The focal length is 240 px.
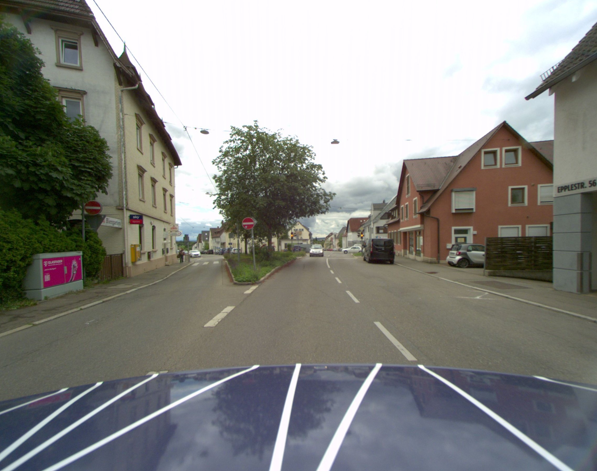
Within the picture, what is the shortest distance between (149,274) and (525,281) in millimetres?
20547

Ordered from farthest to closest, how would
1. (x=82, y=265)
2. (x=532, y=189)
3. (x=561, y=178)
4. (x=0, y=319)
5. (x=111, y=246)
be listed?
(x=532, y=189) > (x=111, y=246) > (x=82, y=265) > (x=561, y=178) > (x=0, y=319)

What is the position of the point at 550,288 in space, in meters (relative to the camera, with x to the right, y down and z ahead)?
(8.90, 1.88, 8.33)

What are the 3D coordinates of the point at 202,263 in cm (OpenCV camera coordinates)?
(-1051, 310, 2590)

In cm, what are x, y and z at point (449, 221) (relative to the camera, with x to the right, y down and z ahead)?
(1095, -96, 1737)

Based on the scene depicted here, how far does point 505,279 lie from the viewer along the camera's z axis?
1044 centimetres

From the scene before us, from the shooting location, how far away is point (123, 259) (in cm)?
1341

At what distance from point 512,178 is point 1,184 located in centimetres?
2611

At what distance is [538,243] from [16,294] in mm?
19643

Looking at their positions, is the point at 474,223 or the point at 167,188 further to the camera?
the point at 167,188

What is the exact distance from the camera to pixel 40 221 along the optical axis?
27.2 feet

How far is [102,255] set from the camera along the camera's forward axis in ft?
35.6

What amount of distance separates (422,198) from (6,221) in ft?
73.7

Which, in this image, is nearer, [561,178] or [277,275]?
[561,178]

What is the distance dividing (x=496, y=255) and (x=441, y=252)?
6.97 m

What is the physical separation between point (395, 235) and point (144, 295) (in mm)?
28440

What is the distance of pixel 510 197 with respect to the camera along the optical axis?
16.6 metres

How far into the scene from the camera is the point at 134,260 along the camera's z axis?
45.5 feet

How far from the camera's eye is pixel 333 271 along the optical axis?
44.2 ft

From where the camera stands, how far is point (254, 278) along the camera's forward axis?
369 inches

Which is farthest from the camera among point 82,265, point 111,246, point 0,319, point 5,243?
point 111,246

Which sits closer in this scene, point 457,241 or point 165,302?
point 165,302

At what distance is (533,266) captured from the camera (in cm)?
1059
